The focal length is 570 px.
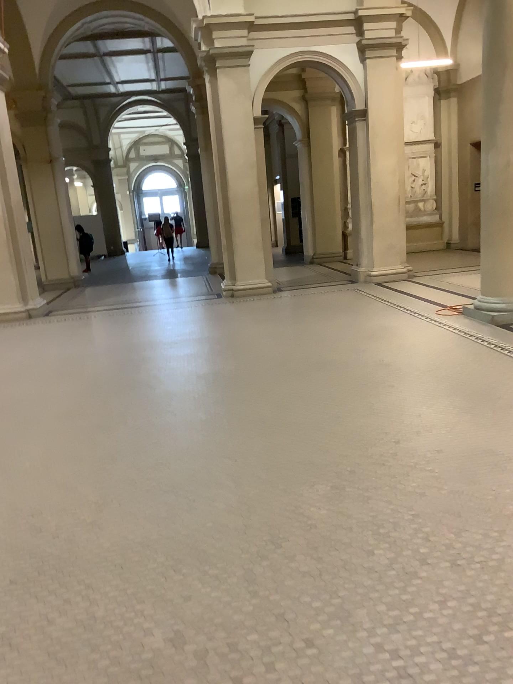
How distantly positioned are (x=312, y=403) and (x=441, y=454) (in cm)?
125

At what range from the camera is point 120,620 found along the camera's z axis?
2254mm

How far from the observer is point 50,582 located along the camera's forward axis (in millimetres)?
2529

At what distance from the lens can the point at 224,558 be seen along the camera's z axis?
8.47 feet

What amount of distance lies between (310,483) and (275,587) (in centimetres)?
90

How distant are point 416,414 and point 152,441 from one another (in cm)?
190

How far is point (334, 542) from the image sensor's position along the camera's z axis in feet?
8.65

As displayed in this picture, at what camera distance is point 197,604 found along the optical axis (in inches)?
90.7

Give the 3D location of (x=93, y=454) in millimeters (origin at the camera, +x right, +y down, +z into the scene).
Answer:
(-1096, 811, 3854)

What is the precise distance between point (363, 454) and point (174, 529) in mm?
1290

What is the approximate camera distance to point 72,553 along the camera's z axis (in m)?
2.74

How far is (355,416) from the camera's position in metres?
4.14

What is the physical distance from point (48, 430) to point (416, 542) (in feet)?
9.58

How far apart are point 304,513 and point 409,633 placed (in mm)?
904

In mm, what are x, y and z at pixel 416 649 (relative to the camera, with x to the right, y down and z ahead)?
(564, 1099, 1988)

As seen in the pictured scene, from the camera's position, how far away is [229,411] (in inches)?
176

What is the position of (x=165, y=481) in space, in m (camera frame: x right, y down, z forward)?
(-0.53, 0.87, 3.39)

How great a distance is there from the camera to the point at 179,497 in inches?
125
